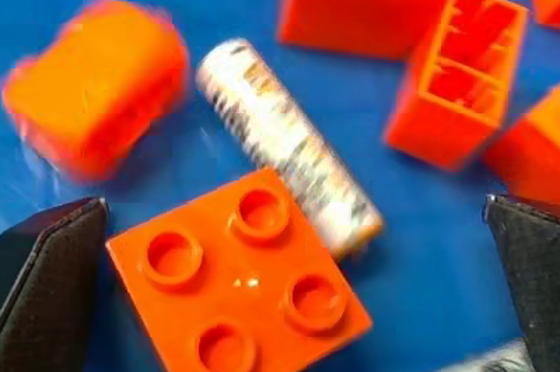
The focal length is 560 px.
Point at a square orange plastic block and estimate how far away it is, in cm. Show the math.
Location: (237, 292)
Opposite edges: (150, 336), (327, 248)
Size in pixels = sqrt((327 - 150)^2 + (336 - 248)^2) = 198 px
Real size: about 3.2 cm
Depth = focal length * real size / size in pixels = 560 * 3.2 / 198 = 9.1 cm
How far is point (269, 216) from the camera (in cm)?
9.6
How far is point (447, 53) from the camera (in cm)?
11.6
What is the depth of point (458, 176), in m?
0.119
